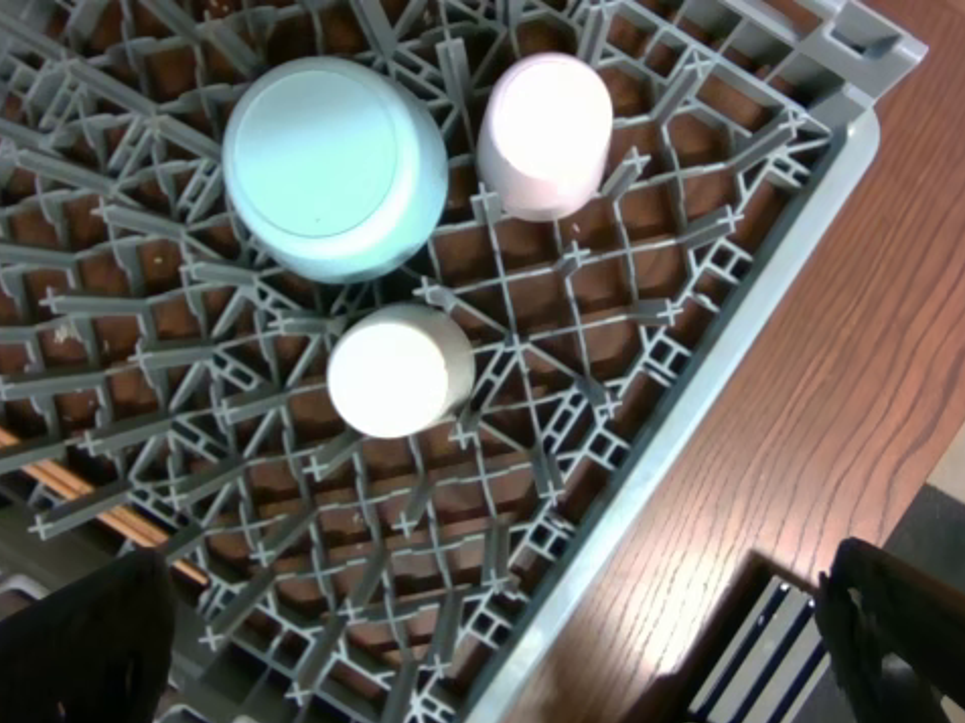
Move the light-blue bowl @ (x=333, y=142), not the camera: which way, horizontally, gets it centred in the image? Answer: right
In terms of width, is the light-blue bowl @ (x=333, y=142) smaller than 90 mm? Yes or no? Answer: no
